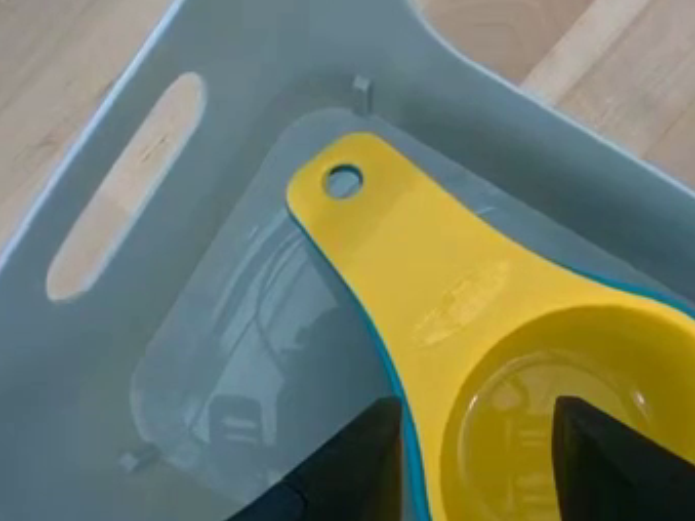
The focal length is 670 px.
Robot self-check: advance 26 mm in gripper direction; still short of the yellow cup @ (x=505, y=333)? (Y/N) Y.
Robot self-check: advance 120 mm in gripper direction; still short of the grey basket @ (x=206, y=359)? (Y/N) N.
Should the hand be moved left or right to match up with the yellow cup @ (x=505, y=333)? right
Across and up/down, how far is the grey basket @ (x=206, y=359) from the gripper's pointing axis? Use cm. 7.3 to the left, 2.8 down
